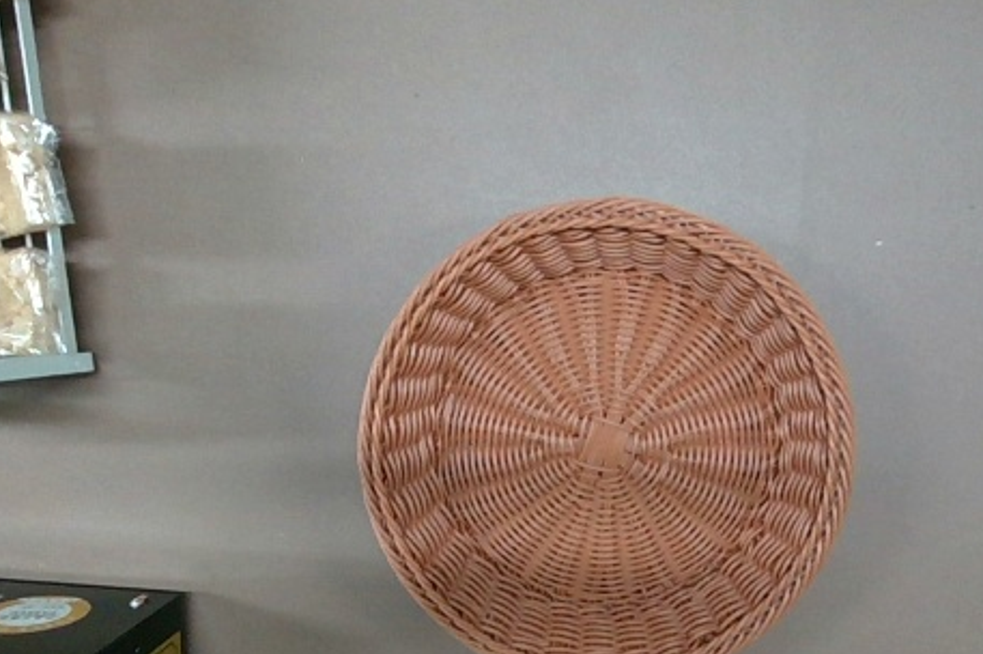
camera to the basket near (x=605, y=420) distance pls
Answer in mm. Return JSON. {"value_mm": 529}
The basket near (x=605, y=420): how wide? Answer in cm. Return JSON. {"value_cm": 28.8}
